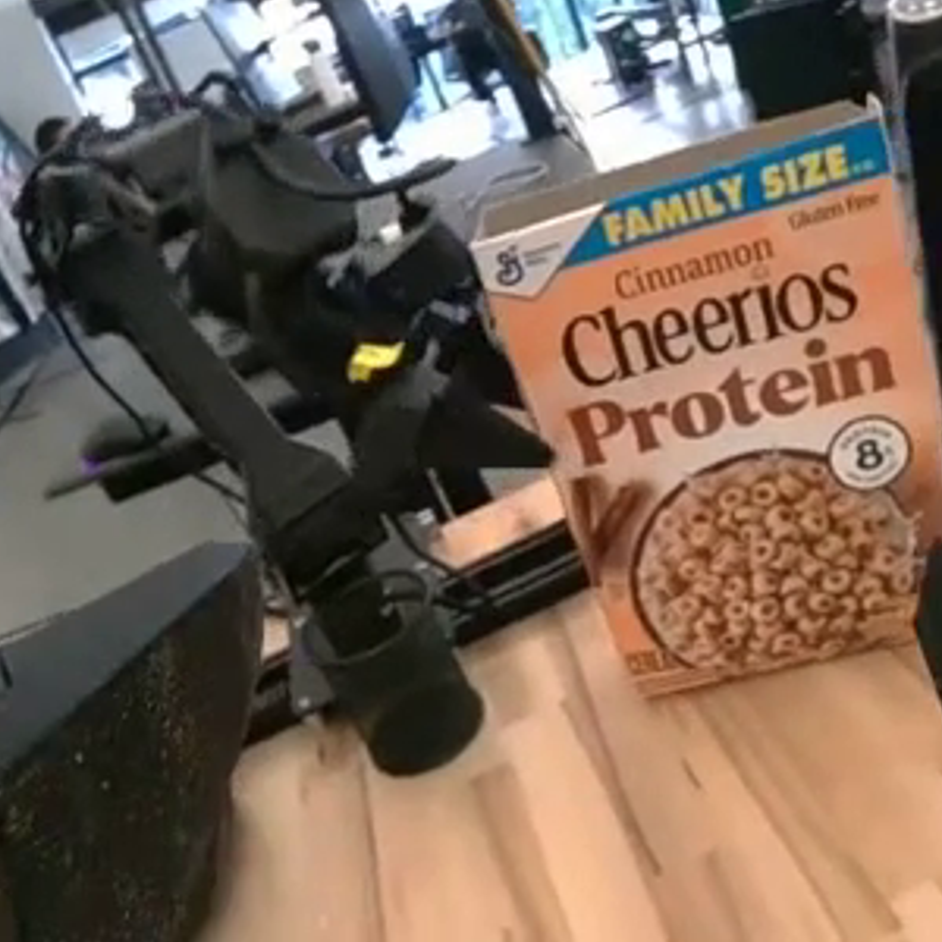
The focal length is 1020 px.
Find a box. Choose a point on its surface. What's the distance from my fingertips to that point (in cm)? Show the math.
Where the fingertips would meet: pixel (602, 560), depth ~ 10.9 cm
Box: pixel (698, 281), depth ~ 50.2 cm
Forward = object depth - fingertip depth = 50.2 - 10.9 = 39.3 cm
Right of the fingertips ~ 8.6 cm
Down from the fingertips ~ -7.1 cm
Total distance = sqrt(forward**2 + right**2 + down**2) = sqrt(39.3**2 + 8.6**2 + (-7.1)**2) = 40.9 cm
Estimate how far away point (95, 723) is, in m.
0.070
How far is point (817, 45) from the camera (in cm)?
397.8
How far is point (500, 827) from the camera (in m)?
0.576
